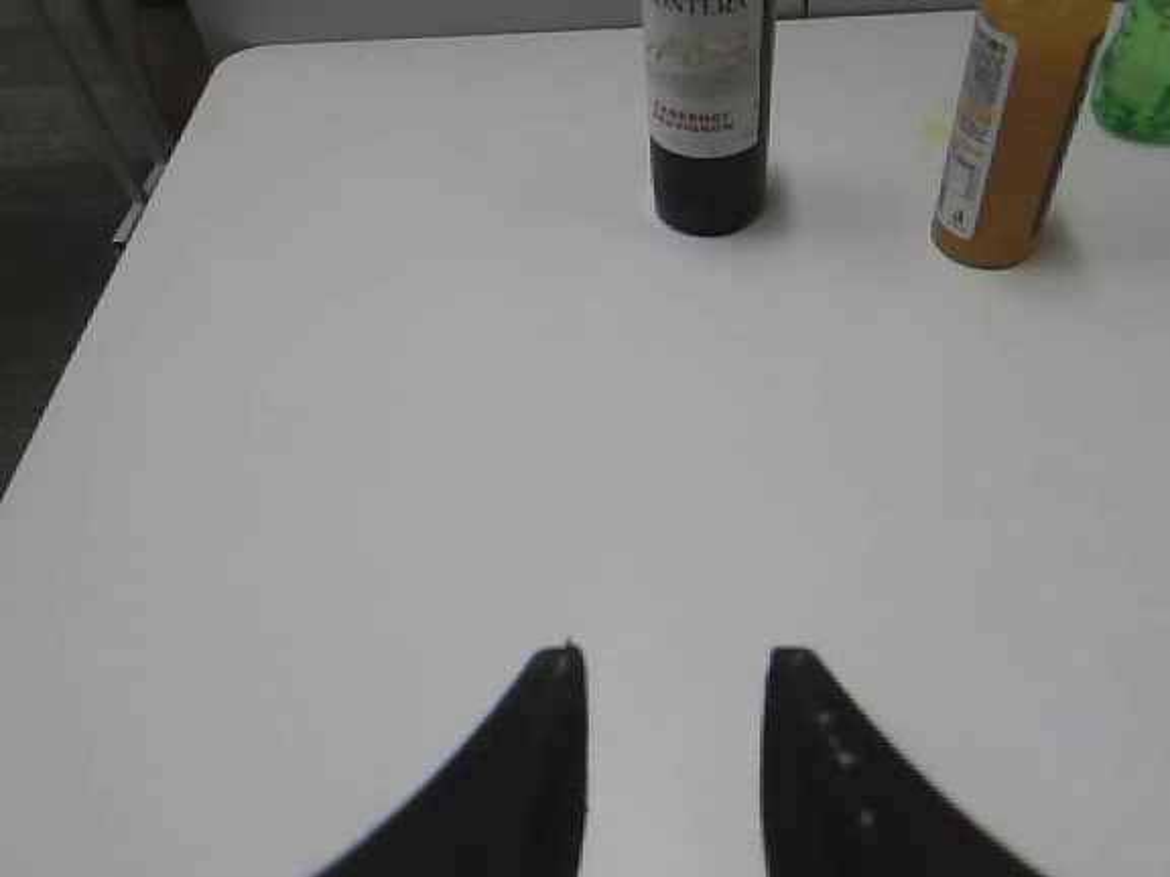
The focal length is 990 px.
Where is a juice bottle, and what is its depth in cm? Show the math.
Position in the image: (1030, 45)
Edges: (957, 112), (1070, 140)
Size in pixels = √((1070 - 957)² + (140 - 112)²) = 116 px
Physical size ≈ 5.0 cm
Distance from the camera = focal length · physical size / size in pixels = 990 · 5.0 / 116 = 42.7 cm
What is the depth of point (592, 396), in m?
0.460
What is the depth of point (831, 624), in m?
0.376
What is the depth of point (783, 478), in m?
0.422
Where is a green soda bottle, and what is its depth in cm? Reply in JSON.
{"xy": [1162, 65], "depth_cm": 51.4}
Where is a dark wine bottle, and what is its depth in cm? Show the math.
Position in the image: (705, 45)
Edges: (651, 117), (768, 117)
Size in pixels = 768 - 651 = 117 px
Physical size ≈ 5.6 cm
Distance from the camera = focal length · physical size / size in pixels = 990 · 5.6 / 117 = 47.4 cm
